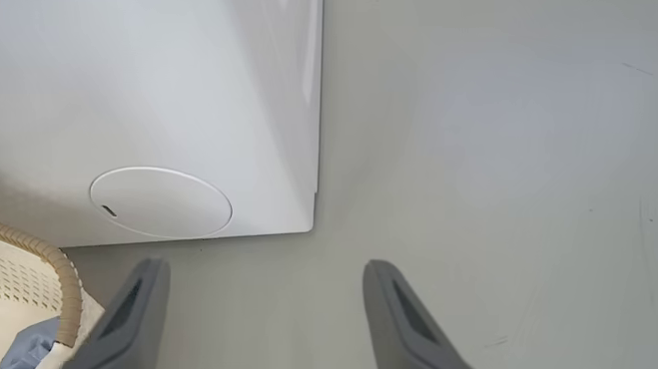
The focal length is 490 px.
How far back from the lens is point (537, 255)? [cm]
Point (537, 255) lies at roughly 36.9 cm from the camera.
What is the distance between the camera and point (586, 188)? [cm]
In this image, the depth of point (586, 188) is roughly 39.3 cm.
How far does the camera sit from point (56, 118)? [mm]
Measured from the camera, point (56, 118) is 257 mm away.
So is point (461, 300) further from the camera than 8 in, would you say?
yes
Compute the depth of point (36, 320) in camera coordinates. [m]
Point (36, 320) is at a depth of 0.406 m.
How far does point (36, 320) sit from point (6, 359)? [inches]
Taking depth into account, point (6, 359) and point (36, 320) are 3.5 in apart.
